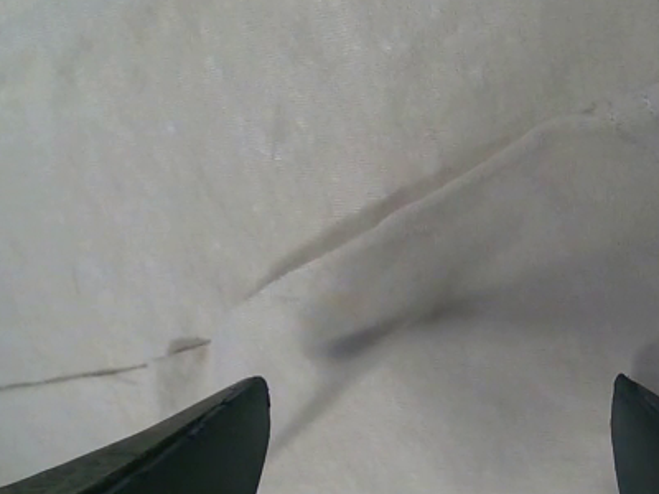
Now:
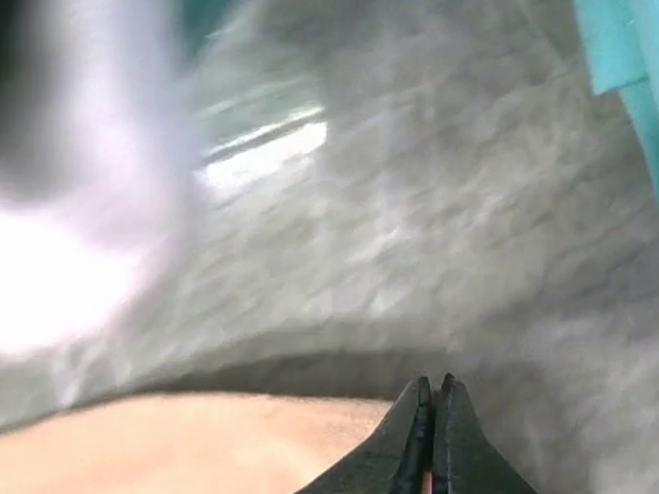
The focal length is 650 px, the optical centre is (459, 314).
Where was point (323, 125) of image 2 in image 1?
out of view
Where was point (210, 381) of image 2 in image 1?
out of view
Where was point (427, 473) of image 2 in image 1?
on the gripper
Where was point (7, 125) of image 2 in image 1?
out of view
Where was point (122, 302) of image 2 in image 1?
out of view
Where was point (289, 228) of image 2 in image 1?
out of view
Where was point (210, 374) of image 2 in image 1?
out of view
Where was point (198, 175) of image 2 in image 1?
out of view
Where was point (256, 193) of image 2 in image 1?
out of view
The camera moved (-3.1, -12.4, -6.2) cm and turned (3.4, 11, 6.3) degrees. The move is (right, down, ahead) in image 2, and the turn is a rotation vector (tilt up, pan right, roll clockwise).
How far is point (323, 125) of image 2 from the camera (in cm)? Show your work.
Same point in image 1: out of view, so can't triangulate
Estimated depth ≈ 15.8 cm
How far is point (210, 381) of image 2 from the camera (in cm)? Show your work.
Same point in image 1: out of view, so can't triangulate
Estimated depth ≈ 18.9 cm
